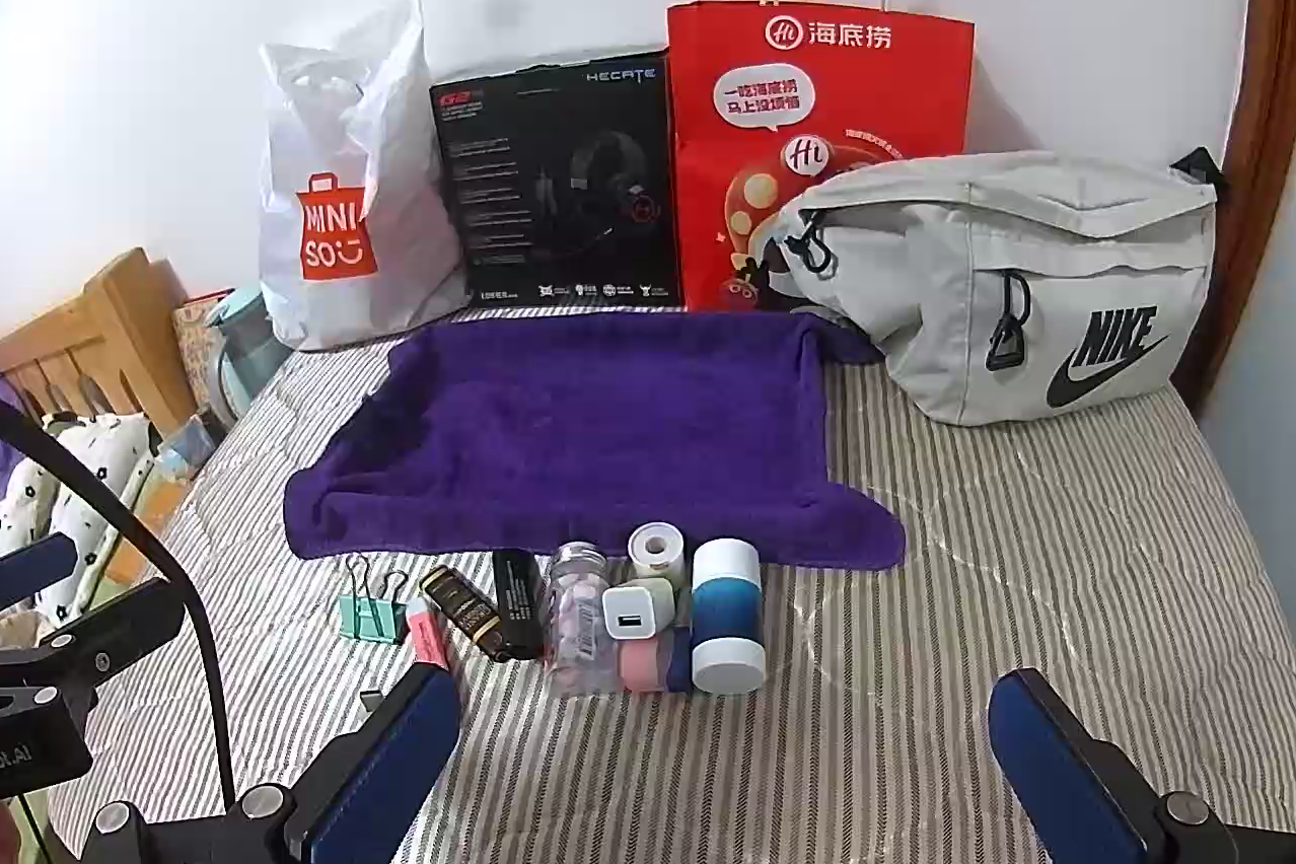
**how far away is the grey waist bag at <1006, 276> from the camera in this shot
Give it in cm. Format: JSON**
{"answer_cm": 34.9}

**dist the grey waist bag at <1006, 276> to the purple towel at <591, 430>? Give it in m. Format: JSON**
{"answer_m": 0.299}

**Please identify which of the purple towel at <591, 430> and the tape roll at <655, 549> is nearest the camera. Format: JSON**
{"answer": "tape roll"}

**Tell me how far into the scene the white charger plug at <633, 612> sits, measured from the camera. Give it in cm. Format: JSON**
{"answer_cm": 30.1}

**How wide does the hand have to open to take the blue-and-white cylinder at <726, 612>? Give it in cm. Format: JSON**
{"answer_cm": 3.6}

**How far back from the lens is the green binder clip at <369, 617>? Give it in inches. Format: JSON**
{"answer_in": 12.9}

